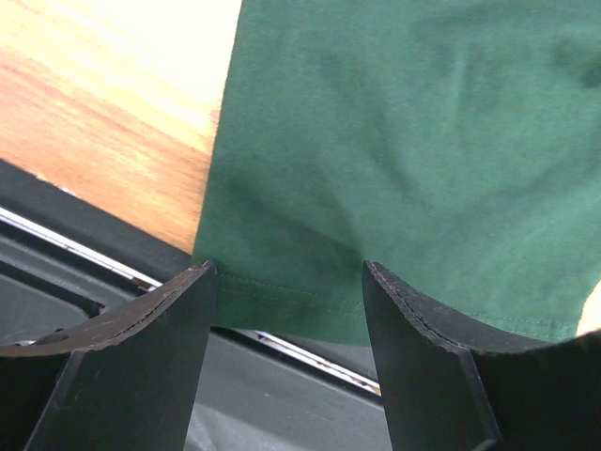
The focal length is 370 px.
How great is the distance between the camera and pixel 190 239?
0.492 ft

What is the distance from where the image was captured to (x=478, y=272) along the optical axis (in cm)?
16.6

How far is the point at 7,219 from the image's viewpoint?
145 mm

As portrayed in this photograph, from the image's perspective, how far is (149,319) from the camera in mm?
89

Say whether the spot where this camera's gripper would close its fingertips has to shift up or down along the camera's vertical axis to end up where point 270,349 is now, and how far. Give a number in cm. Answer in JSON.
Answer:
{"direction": "down", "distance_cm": 4.0}

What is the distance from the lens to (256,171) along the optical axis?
5.58 inches

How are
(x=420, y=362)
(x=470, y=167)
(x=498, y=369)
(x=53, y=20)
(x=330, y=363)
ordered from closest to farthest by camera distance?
(x=498, y=369)
(x=420, y=362)
(x=53, y=20)
(x=470, y=167)
(x=330, y=363)

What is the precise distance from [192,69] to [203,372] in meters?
0.13

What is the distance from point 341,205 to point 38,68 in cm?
11.9

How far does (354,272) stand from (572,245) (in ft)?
0.33

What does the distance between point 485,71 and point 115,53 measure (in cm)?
13.6

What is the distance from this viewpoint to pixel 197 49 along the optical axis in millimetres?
129

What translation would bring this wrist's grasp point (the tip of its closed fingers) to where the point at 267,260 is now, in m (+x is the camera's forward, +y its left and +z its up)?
(0.004, 0.009, 0.004)

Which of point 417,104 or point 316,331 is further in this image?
point 316,331

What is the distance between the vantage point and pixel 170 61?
130 millimetres

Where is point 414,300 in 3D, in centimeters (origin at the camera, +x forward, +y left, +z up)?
(10.1, -3.1, -1.9)

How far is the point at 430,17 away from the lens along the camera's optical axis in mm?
130

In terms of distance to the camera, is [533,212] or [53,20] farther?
[533,212]

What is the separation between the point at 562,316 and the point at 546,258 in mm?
32

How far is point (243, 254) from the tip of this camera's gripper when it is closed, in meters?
0.02

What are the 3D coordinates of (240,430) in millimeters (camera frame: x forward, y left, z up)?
(185, 32, -102)

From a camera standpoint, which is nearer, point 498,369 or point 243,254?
point 498,369

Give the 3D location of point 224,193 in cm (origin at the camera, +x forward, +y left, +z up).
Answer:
(14.3, 3.0, 1.5)

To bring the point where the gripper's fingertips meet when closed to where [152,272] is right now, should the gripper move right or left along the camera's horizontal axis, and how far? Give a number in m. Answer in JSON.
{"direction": "left", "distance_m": 0.059}

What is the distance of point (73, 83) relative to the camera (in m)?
0.13

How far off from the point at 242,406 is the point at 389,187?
0.13 meters

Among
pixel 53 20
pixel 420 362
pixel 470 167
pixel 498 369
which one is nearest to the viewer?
pixel 498 369
